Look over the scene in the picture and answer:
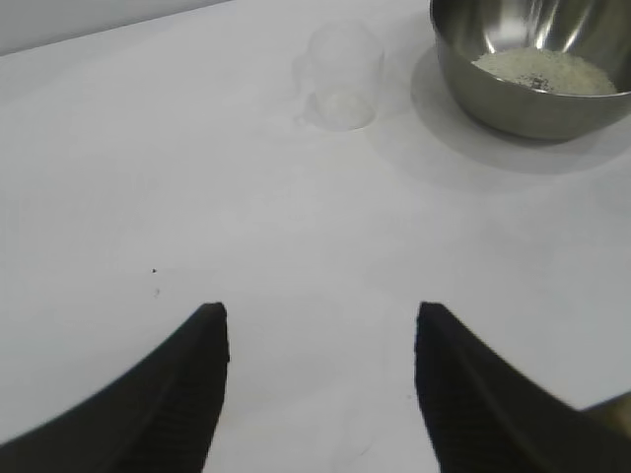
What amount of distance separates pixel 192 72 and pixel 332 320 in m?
0.320

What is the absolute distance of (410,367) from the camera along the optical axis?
0.346 m

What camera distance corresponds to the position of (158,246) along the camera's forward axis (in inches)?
16.31

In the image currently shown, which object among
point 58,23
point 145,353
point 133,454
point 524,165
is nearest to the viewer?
point 133,454

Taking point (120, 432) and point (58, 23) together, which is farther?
point (58, 23)

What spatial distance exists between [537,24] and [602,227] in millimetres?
231

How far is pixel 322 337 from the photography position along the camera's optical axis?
362 mm

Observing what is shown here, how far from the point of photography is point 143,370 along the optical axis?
3.48 inches

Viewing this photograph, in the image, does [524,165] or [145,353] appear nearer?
[145,353]

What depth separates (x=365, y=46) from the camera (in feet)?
1.578

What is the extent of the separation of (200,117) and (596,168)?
363mm

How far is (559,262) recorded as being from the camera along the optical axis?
38.7cm

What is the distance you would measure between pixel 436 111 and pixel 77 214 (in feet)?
1.104

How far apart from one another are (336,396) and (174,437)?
269 millimetres

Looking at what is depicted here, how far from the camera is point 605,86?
18.85 inches

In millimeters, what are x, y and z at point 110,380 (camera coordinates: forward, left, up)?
(353, 145, -109)

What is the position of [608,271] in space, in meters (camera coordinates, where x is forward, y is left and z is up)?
(0.380, -0.213, -0.036)

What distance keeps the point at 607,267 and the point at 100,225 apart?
15.89 inches

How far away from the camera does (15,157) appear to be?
48.1 centimetres

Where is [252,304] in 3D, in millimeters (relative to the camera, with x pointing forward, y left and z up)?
(380, 51, -61)

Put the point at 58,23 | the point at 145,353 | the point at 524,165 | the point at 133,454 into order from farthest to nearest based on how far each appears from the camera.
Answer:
the point at 58,23 → the point at 524,165 → the point at 145,353 → the point at 133,454

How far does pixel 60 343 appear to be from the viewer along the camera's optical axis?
370 mm
